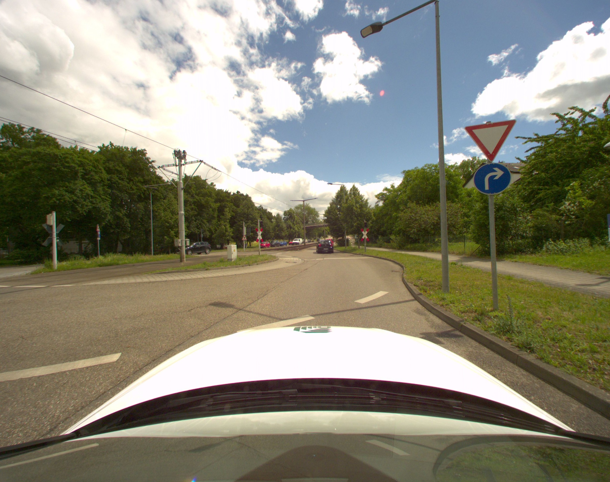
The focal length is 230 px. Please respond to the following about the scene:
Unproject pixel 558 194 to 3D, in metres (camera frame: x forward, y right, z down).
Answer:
(17.02, 18.61, -3.29)

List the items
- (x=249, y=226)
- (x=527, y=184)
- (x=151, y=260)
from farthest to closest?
(x=249, y=226)
(x=527, y=184)
(x=151, y=260)

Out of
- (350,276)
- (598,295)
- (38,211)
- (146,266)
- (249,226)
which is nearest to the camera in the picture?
(598,295)

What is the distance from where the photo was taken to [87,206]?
83.6ft

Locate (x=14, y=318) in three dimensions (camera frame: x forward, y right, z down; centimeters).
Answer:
(454, -586, 155)

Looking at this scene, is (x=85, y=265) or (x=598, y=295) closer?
(x=598, y=295)

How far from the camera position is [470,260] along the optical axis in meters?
12.1

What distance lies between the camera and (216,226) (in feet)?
154

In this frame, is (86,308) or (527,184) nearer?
(86,308)

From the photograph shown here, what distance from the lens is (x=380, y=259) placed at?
669 inches

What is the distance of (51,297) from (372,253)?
18.8m

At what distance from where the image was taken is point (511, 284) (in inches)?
248

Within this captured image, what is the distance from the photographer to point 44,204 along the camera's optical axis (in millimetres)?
21874

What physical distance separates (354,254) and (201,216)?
3597cm

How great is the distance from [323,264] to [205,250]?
21.5 m

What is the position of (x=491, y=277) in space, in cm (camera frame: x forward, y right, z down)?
(731, 582, 120)

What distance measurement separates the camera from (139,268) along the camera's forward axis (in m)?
13.0

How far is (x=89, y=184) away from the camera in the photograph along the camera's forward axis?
27662mm

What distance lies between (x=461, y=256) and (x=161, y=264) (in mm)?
19444

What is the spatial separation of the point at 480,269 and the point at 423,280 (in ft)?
10.1

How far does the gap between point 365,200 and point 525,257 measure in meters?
16.3

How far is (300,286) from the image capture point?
7.43 meters

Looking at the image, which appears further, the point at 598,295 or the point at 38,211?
the point at 38,211
